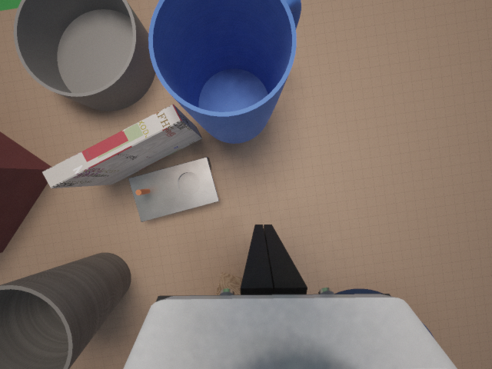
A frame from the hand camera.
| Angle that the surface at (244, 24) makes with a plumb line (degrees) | 1 |
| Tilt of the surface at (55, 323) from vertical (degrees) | 8 |
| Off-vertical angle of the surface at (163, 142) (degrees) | 0 |
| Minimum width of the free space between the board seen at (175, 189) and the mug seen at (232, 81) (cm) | 2 |
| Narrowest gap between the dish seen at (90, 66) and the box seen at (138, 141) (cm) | 6 |
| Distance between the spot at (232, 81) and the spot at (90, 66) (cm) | 16 |
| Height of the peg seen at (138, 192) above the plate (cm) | 2 |
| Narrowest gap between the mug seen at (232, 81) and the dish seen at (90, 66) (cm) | 5 |
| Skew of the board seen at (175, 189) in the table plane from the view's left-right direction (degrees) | 15 |
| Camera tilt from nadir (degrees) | 2 |
